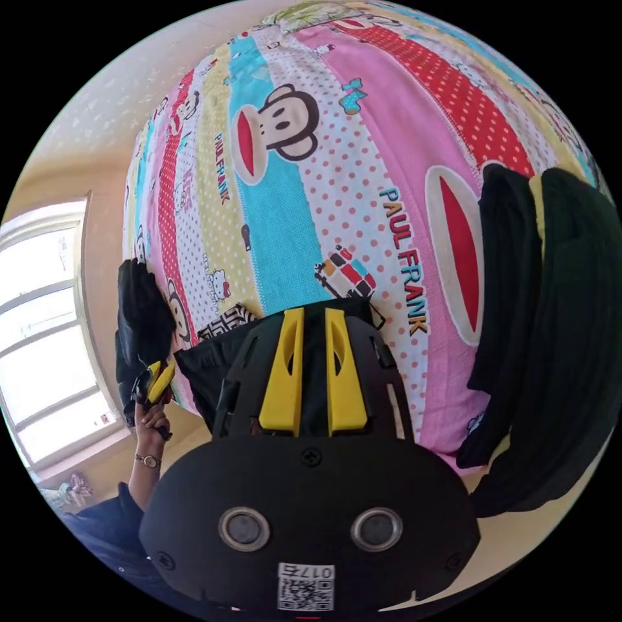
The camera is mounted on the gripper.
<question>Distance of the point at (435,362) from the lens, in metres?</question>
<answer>Estimated at 0.198 m.</answer>
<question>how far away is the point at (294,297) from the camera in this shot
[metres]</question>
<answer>Roughly 0.263 m.</answer>
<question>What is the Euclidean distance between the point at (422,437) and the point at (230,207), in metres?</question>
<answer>About 0.502 m.</answer>
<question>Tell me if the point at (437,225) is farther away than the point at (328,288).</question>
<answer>no</answer>
